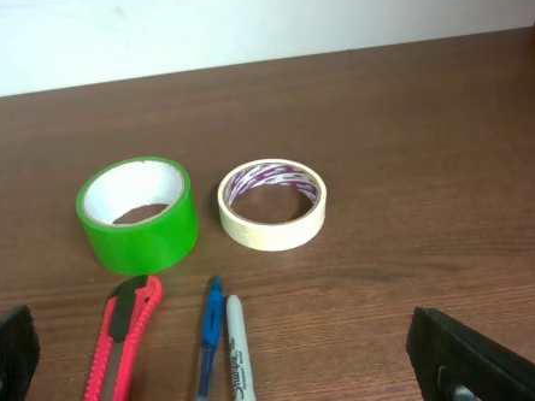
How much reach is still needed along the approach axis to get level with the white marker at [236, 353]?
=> Roughly 4.0 in.
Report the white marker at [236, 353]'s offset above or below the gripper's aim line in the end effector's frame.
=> Down: 4.8 in.
